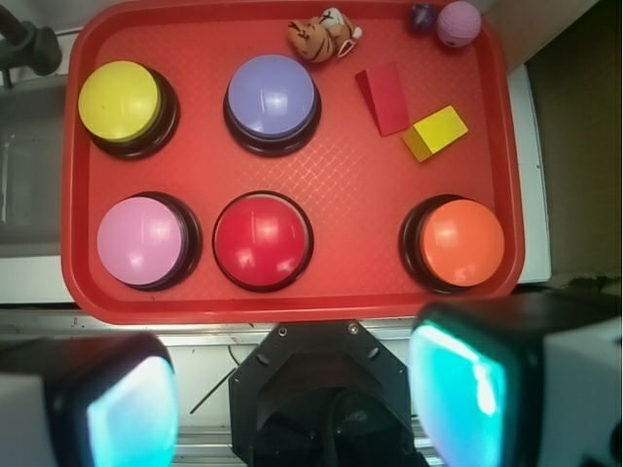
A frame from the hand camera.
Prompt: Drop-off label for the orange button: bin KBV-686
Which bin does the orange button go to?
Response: Bin KBV-686

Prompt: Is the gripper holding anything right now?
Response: No, it's empty.

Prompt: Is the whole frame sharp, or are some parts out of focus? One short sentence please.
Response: The tray and its contents are fairly sharp, but the gripper fingers at the bottom are blurry.

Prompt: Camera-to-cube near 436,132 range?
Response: 27.9 centimetres.

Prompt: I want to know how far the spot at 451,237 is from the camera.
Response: 25.3 centimetres.

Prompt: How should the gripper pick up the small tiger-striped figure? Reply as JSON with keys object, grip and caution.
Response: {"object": "small tiger-striped figure", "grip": "close gently around the body", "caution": "avoid bumping the tray rim next to it"}

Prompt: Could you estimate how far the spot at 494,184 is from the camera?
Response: 29.4 centimetres.

